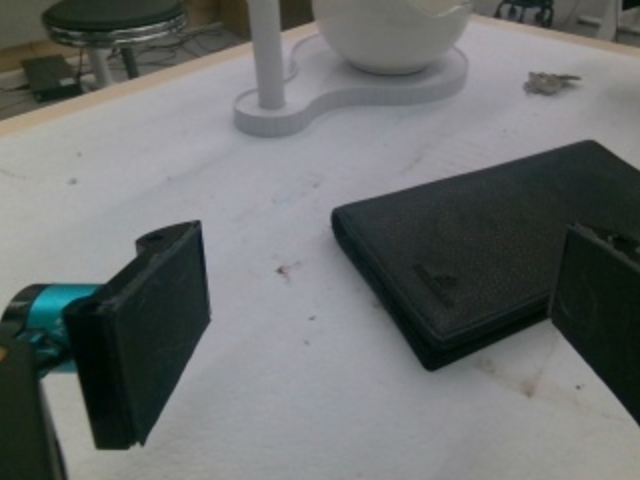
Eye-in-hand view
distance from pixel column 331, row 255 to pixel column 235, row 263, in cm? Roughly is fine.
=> 5 cm.
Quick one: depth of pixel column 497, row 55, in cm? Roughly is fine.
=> 46 cm.
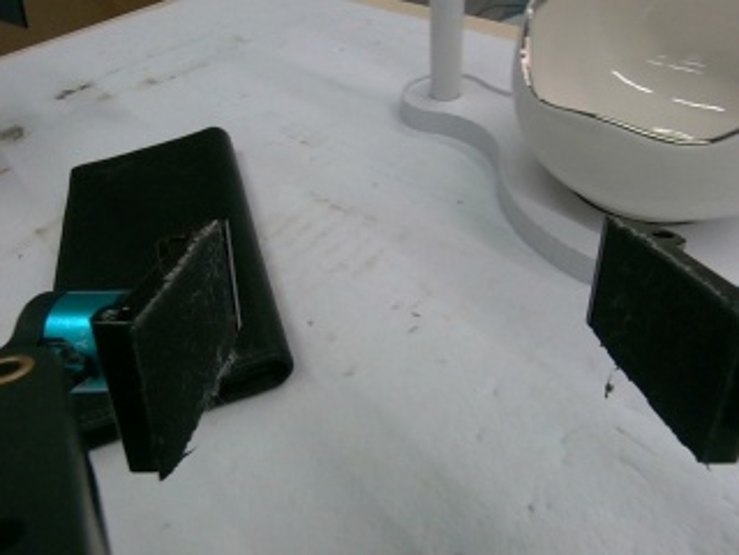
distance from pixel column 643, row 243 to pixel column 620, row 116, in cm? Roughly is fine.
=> 18 cm.
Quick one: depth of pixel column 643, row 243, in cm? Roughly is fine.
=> 9 cm.
